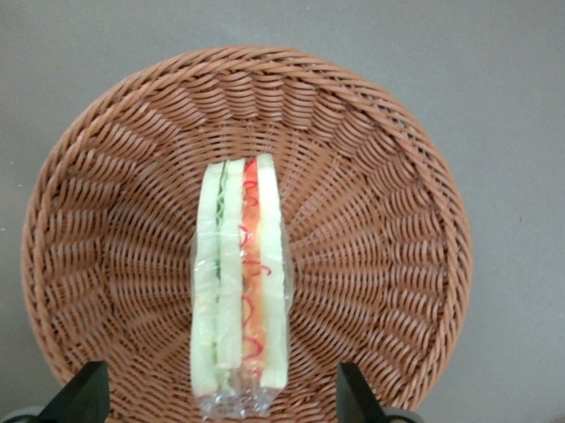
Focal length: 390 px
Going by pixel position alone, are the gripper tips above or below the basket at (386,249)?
Below.
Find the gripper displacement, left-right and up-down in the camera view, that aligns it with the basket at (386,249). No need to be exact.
113 mm to the right and 27 mm up.
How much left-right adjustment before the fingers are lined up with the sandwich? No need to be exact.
4 mm to the right.
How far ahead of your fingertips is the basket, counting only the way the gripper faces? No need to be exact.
134 mm.
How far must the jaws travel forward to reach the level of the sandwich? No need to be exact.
50 mm.
